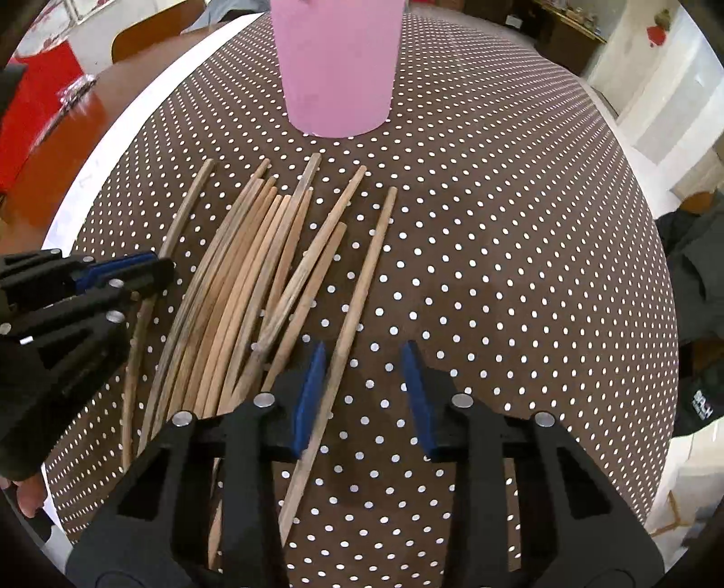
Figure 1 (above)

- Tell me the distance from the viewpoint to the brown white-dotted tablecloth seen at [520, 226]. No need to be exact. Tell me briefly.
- Depth: 0.17 meters.
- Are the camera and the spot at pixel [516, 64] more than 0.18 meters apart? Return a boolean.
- true
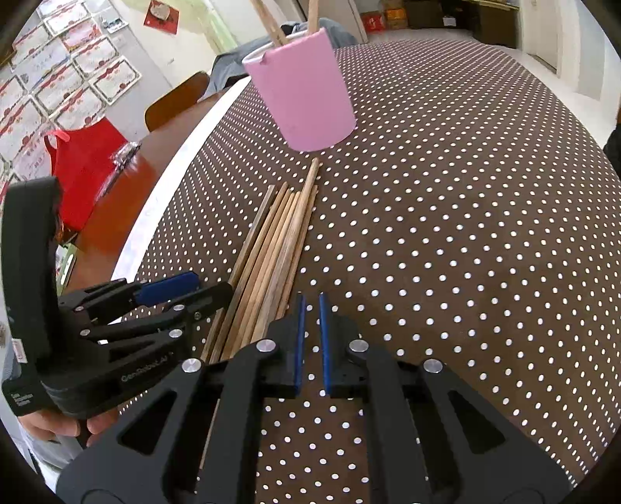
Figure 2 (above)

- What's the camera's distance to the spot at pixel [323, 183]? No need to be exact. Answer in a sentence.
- It's about 0.20 meters away.
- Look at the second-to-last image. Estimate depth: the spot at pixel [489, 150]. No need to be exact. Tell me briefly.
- Roughly 0.19 meters from the viewpoint.
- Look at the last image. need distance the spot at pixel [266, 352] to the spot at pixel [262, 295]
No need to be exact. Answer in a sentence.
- They're about 0.08 meters apart.
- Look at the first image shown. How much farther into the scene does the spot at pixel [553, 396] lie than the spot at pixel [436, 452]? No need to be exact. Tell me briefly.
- Around 0.07 meters deeper.
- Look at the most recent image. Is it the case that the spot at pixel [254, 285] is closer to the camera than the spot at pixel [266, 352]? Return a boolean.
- false
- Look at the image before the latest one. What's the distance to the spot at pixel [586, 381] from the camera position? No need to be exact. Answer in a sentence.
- The spot at pixel [586, 381] sits about 0.13 meters away.
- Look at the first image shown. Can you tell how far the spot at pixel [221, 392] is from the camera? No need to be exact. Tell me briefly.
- Depth: 0.12 meters.
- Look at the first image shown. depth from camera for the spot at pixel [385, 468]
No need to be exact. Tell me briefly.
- About 0.12 meters.
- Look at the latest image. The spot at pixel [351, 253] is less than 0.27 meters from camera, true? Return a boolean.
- true
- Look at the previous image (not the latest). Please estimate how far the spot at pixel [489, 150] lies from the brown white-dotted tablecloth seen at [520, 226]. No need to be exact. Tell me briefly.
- Best guess: 0.07 meters.
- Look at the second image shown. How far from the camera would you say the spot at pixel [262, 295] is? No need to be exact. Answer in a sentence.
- Its depth is about 0.16 meters.
